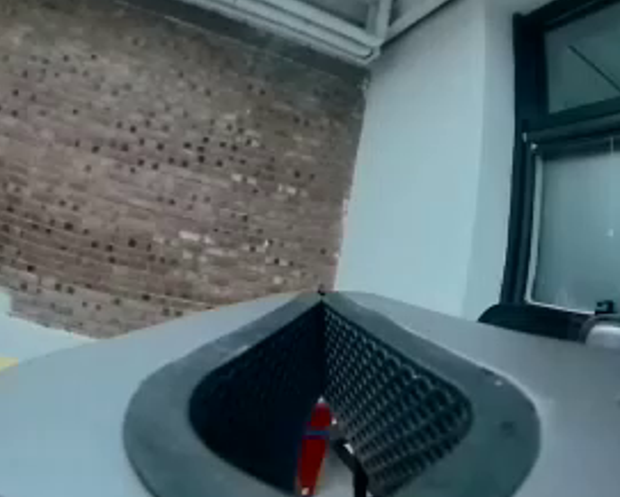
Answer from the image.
> Say how far pixel [74, 328] is from pixel [316, 79]. Report lengths in meters. Reply in plain English.
Going straight from pixel [74, 328] to pixel [316, 79] covers 2.13m.
> How far does the camera sit from pixel [316, 79] in meters? Reply in plain English.
From the lens, pixel [316, 79] is about 2.12m away.
> What distance is pixel [74, 328] from the camera at in meters? Reply in plain English.
The depth of pixel [74, 328] is 1.79m.
> For this image, determine the depth of pixel [5, 17]. Report lengths in meters. Reply in plain English.
From the viewpoint of this photo, pixel [5, 17] is 1.30m away.
